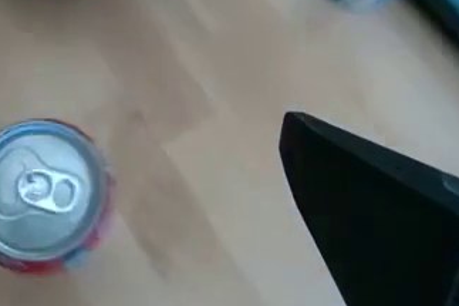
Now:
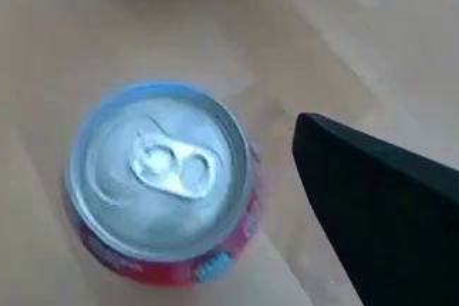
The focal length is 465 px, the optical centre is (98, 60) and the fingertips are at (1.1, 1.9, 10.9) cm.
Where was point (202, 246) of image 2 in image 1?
[69, 246]
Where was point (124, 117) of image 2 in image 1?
[12, 150]
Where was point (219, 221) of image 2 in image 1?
[80, 227]
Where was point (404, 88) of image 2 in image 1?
[233, 101]
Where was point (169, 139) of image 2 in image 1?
[46, 168]
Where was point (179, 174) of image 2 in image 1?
[52, 195]
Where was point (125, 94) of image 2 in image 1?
[14, 129]
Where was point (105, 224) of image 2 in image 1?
out of view
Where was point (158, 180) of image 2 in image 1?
[37, 199]
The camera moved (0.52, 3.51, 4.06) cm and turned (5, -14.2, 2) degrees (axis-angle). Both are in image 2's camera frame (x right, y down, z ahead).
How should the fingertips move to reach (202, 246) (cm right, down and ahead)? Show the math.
Match in image 1: (69, 246)
Lens distortion: small
Without the rotation = (69, 246) rotated by (-5, 14.2, -2) degrees = (194, 298)
Disparity in y = 298 - 246 = 52 px
Pixels from centre = 298 - 60 = 238 px
Depth = (focal length * move down - pixels from centre * move ahead) / disparity = (465 * 3.51 - 238 * 4.06) / 52 = (1632.15 - 966.28) / 52 = 665.87 / 52 = 12.8 cm
Right of the camera = (x - centre x) * depth / focal length = (202 - 98) * 12.8 / 465 = 2.9 cm
Down from the camera = (y - centre y) * depth / focal length = (246 - 60) * 12.8 / 465 = 5.1 cm
Offset = (right, down, depth) - fingertips = (2.9, 5.1, 12.8) - (1.1, 1.9, 10.9) = (1.8, 3.2, 1.9) cm
Between the fingers? no
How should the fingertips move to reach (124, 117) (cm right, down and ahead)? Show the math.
Match in image 1: (12, 150)
Lens distortion: small
Without the rotation = (12, 150) rotated by (-5, 14.2, -2) degrees = (132, 193)
Disparity in y = 193 - 117 = 76 px
Pixels from centre = 193 - 60 = 133 px
Depth = (focal length * move down - pixels from centre * move ahead) / disparity = (465 * 3.51 - 133 * 4.06) / 76 = (1632.15 - 539.98) / 76 = 1092.17 / 76 = 14.4 cm
Right of the camera = (x - centre x) * depth / focal length = (124 - 98) * 14.4 / 465 = 0.8 cm
Down from the camera = (y - centre y) * depth / focal length = (117 - 60) * 14.4 / 465 = 1.8 cm
Offset = (right, down, depth) - fingertips = (0.8, 1.8, 14.4) - (1.1, 1.9, 10.9) = (-0.3, -0.1, 3.5) cm
Between the fingers? no
